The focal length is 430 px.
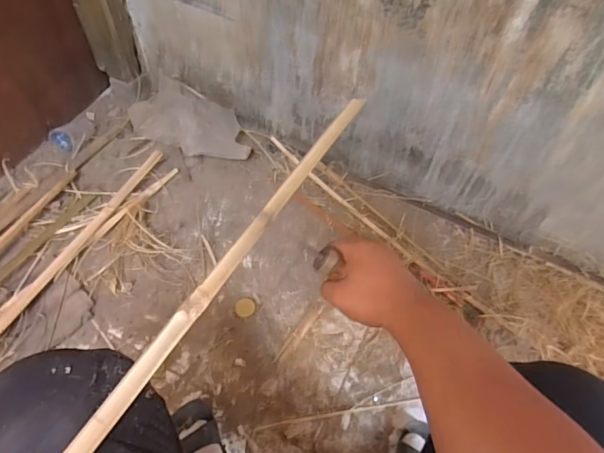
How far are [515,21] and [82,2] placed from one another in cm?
89.2

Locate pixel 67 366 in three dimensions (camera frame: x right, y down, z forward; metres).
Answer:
(-0.212, 0.127, 0.389)

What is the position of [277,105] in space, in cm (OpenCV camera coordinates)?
(-5.9, -28.5, 101.5)

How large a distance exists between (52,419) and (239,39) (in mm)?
794

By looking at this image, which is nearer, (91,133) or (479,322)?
(479,322)

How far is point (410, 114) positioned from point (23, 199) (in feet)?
2.805

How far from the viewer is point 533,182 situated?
835 millimetres

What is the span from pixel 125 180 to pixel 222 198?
0.231 m

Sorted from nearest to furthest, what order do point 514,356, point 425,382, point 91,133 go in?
1. point 425,382
2. point 514,356
3. point 91,133

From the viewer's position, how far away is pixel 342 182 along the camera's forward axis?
101.6cm

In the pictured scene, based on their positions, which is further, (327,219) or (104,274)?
(327,219)

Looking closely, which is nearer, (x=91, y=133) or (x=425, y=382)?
(x=425, y=382)

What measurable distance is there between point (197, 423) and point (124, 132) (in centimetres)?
73.5

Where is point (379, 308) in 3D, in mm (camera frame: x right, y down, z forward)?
(75, 78, 413)

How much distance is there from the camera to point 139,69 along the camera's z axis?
44.40 inches

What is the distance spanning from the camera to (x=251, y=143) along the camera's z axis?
42.81 inches

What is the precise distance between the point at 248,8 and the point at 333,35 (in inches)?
7.23

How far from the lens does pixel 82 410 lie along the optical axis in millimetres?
371

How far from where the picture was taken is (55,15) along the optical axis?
37.88 inches

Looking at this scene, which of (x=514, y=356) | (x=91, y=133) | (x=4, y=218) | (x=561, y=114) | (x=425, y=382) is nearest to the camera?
(x=425, y=382)

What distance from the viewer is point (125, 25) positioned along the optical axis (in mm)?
1020

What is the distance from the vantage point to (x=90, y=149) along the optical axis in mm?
1036

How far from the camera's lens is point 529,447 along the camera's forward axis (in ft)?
0.940
